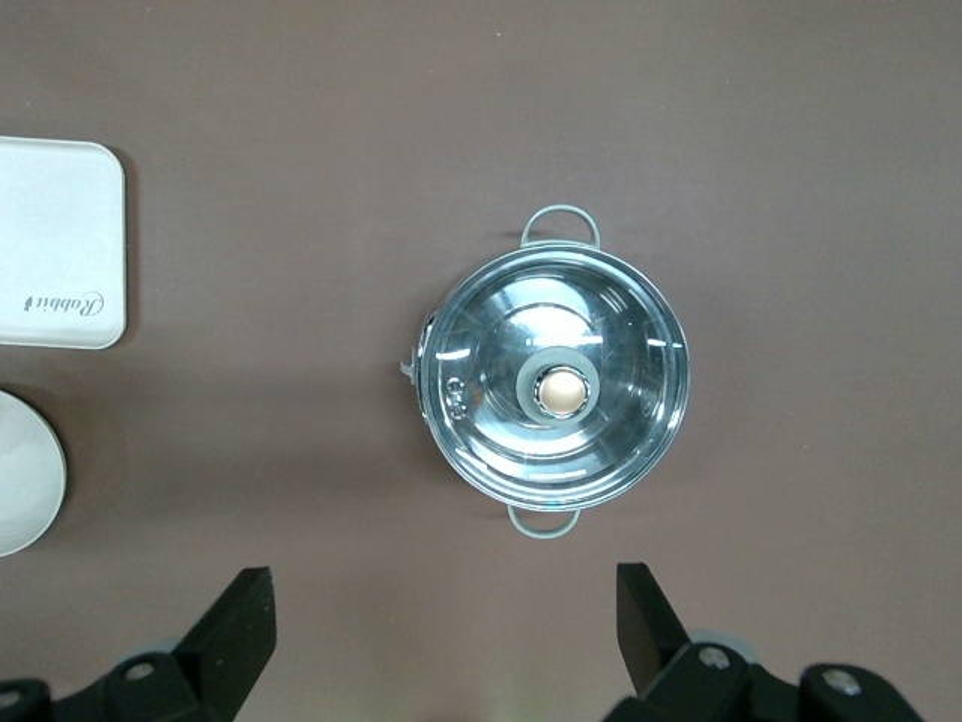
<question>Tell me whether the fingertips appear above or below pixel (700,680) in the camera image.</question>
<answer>Above.</answer>
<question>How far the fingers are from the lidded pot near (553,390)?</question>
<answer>About 0.314 m.</answer>
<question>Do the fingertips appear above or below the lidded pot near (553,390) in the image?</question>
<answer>Below.</answer>
